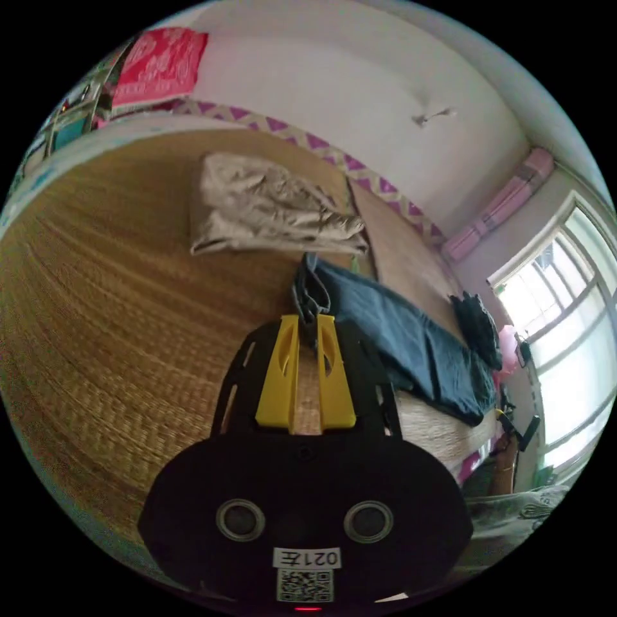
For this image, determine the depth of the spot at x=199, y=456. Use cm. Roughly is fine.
4 cm
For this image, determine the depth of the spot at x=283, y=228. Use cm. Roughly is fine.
32 cm
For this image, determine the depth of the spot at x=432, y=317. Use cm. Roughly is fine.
63 cm
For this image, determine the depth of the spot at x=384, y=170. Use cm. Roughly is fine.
147 cm
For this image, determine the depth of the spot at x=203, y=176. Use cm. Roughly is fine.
27 cm
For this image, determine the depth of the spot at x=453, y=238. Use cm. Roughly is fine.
174 cm
